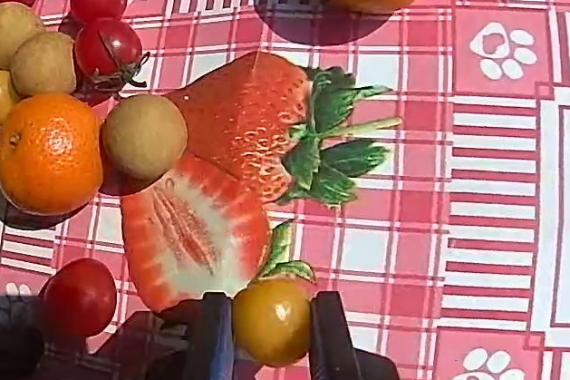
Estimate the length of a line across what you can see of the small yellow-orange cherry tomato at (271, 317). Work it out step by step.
Actual size ≈ 2.0 cm
Opposite edges: (268, 367), (274, 275)
Size in the image = sqrt((274 - 268)^2 + (367 - 275)^2) = 92 px
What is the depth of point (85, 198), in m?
0.166
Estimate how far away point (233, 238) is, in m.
0.161
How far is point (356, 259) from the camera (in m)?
0.152
